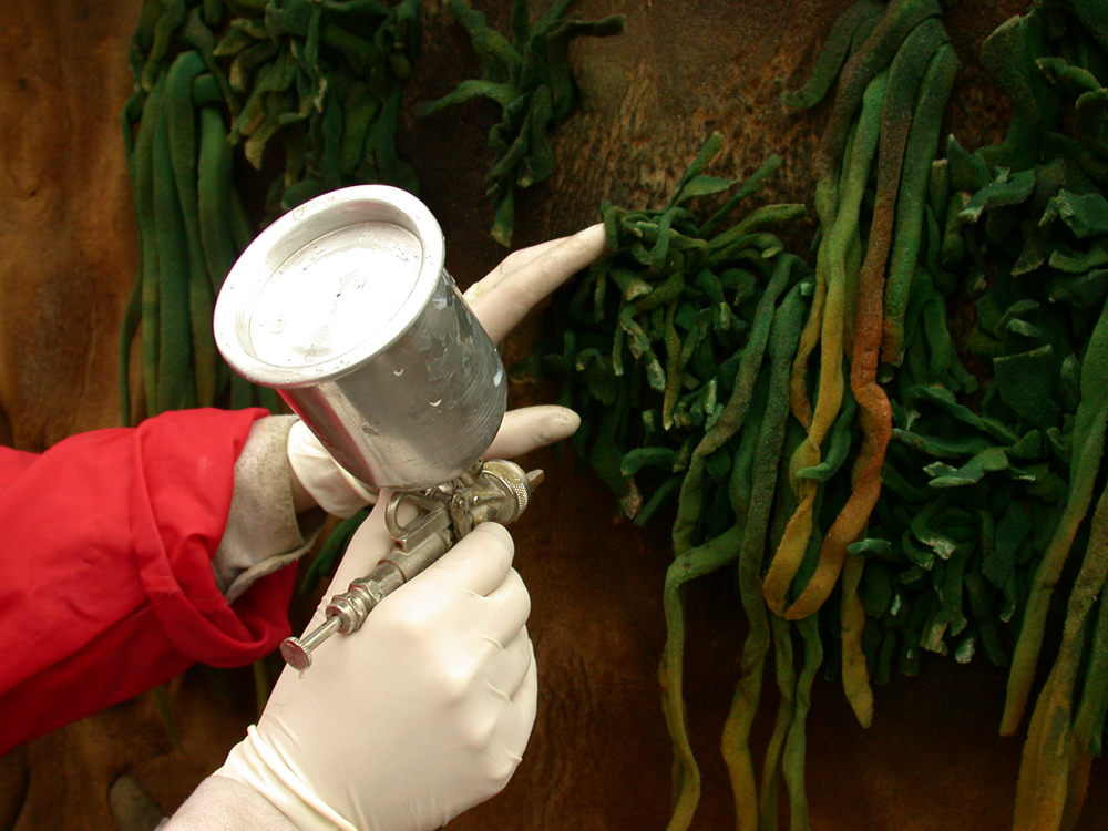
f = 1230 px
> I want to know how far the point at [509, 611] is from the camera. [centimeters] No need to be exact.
about 51 cm
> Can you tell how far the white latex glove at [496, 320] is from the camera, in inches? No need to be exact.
about 23 in
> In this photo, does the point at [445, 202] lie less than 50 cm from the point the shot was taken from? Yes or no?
no
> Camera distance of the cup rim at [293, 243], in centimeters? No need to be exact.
about 46 cm
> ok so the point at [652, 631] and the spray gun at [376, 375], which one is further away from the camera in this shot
the point at [652, 631]
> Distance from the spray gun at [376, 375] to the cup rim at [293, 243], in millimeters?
about 75 mm
